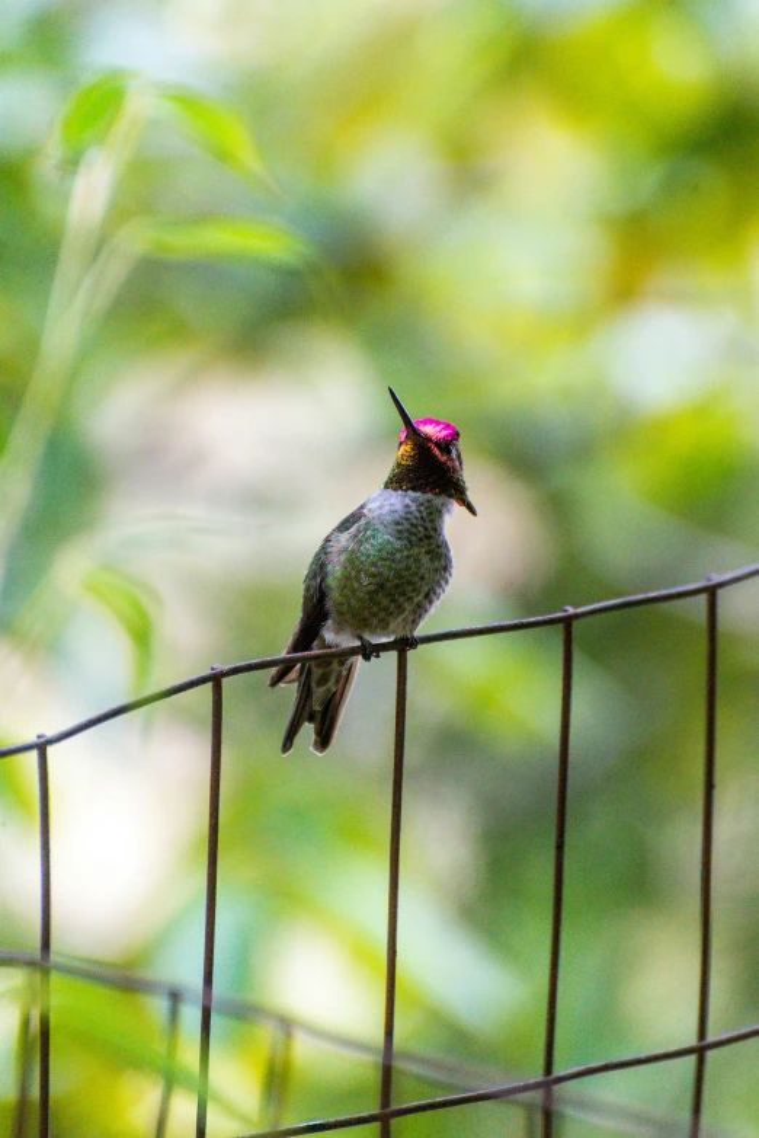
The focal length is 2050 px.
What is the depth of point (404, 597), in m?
0.49
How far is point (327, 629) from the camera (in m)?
0.49
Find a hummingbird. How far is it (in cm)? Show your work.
Location: (377, 574)
Edges: (284, 754), (452, 425)
Size in pixels = sqrt((452 - 284)^2 + (754 - 425)^2) = 369 px
Actual size: about 8.8 cm
Depth = focal length * actual size / size in pixels = 2050 * 8.8 / 369 = 48.9 cm
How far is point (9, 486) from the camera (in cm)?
44.8
